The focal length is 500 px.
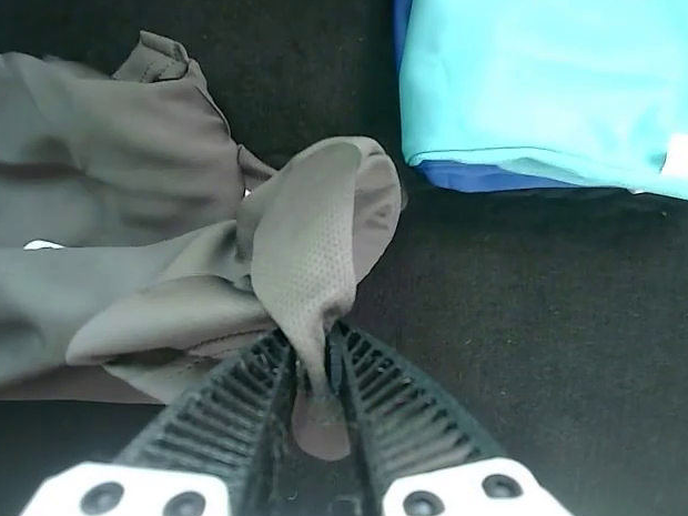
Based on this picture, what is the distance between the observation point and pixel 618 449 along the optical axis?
0.257 m

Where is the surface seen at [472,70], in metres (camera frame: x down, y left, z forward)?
(-0.077, -0.052, 0.207)

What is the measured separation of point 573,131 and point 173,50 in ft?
0.604

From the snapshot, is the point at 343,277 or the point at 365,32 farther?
the point at 365,32

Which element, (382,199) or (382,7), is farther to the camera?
(382,7)

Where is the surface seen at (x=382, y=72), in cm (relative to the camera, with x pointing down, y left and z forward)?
(-9.4, -1.9, 25.5)

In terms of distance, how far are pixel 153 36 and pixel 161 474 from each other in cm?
22.5

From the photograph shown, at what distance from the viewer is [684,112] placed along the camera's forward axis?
0.708ft

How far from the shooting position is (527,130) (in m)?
0.204

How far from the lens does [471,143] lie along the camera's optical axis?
0.203 metres

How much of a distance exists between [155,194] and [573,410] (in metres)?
0.228

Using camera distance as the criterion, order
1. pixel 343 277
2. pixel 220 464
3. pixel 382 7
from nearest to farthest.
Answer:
pixel 220 464 < pixel 343 277 < pixel 382 7

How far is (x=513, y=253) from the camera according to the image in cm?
25.7

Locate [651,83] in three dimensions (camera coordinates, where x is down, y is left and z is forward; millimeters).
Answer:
(-74, -131, 215)

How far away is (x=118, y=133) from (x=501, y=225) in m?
0.186

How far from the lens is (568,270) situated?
0.257 m

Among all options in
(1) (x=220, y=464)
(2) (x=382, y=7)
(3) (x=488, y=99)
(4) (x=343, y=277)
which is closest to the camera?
(1) (x=220, y=464)

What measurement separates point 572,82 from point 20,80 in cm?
23.4

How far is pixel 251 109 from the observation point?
0.254m

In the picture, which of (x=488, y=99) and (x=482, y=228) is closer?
(x=488, y=99)

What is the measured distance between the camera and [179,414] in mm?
93

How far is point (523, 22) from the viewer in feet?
0.687

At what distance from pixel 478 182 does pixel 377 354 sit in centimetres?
15.4
